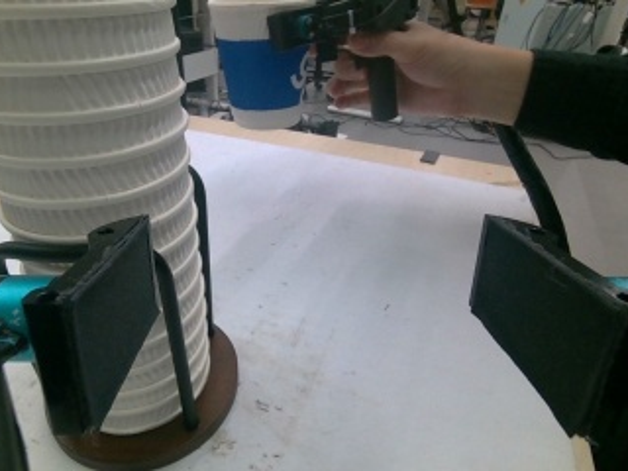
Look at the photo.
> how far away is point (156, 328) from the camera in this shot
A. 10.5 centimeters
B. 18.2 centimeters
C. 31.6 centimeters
B
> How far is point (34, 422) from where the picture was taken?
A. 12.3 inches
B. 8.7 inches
B
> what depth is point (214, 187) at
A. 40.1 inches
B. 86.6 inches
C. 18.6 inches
C
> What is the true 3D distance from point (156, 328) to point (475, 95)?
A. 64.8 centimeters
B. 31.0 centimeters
B
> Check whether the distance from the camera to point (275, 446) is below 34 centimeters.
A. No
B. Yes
B
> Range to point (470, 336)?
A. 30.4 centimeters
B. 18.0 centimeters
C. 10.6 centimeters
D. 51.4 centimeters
A
